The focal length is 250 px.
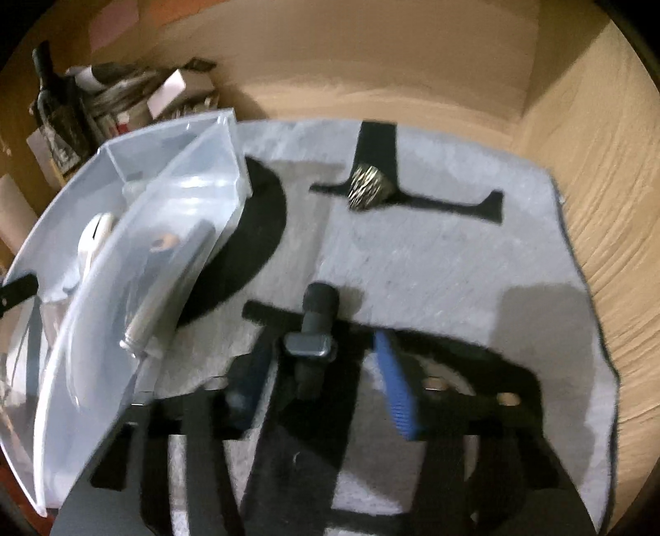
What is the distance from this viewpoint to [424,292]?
142 millimetres

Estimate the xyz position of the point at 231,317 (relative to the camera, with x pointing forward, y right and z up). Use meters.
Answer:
(0.139, -0.053, -0.025)

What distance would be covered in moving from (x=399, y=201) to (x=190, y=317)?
0.17 m

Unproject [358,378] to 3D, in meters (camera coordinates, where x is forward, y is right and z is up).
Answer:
(0.116, 0.017, -0.051)

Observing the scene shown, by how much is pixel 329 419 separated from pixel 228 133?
0.602 ft

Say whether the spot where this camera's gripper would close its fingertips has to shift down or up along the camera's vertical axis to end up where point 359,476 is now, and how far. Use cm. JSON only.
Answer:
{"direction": "down", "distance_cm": 5.5}

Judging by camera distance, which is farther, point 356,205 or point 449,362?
point 356,205

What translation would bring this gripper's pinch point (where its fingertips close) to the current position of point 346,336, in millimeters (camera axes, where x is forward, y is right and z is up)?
(1, 11, 4)

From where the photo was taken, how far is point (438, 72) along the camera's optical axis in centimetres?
21.3

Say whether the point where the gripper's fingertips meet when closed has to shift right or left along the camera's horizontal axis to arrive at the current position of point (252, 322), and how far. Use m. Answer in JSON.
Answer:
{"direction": "left", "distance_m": 0.041}

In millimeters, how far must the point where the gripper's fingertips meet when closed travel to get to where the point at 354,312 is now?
23

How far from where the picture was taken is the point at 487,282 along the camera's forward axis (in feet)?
0.47

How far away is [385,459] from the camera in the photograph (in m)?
0.09

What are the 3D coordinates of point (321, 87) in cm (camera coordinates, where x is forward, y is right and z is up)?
(26.7, -0.3, 24.4)

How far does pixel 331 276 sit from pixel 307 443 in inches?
3.71

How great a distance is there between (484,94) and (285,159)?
10.52 inches

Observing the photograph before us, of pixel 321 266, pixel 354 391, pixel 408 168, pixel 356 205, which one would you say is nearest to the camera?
pixel 354 391

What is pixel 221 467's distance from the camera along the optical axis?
4.4 centimetres

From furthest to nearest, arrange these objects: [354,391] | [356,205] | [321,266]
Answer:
[356,205]
[321,266]
[354,391]

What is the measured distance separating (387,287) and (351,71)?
0.28 meters

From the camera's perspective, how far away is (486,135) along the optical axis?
10.14 inches

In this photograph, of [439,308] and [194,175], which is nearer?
[439,308]

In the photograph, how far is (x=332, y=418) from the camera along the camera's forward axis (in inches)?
4.17

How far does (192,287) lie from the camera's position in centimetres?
15.1

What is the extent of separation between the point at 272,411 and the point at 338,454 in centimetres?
3.8

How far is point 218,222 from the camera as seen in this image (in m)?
0.18
